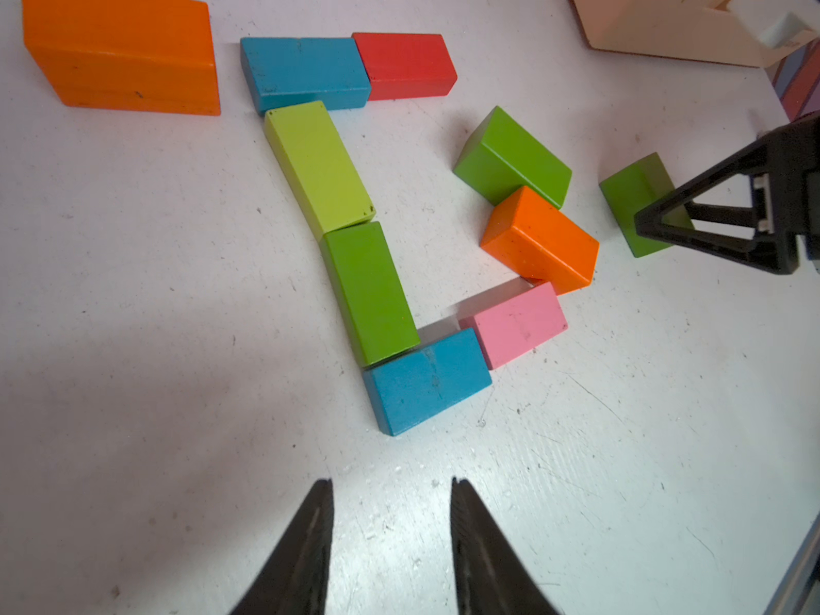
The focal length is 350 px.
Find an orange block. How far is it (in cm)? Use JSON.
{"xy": [541, 236], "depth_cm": 18.8}
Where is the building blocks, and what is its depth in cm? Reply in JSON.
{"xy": [369, 288], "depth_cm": 16.1}
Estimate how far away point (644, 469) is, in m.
0.22
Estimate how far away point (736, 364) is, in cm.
27.9
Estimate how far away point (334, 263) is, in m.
0.16
